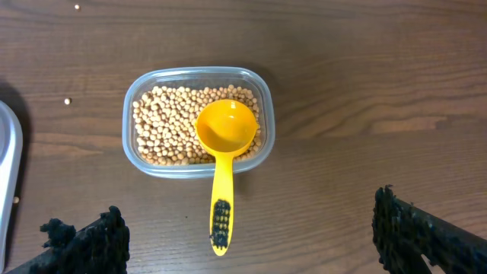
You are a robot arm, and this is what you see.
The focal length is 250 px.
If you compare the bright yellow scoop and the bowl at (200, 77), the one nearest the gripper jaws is the bright yellow scoop.
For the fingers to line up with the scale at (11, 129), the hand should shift 28.0 centimeters to the left.
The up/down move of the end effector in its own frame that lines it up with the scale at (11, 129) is 4.6 centimeters down.
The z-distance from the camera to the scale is 29.7 centimeters.
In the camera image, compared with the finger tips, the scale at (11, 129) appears higher.
